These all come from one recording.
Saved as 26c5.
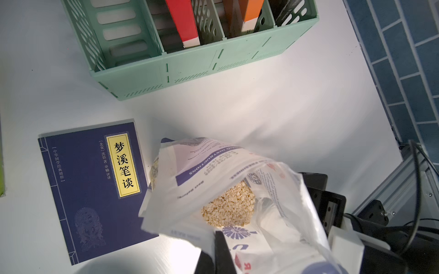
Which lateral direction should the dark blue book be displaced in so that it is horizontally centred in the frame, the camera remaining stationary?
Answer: Right.
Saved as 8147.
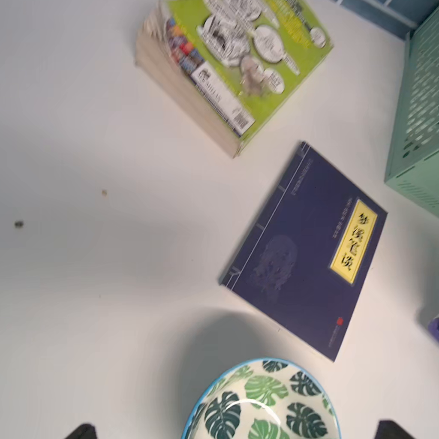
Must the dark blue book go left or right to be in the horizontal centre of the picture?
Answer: Left.
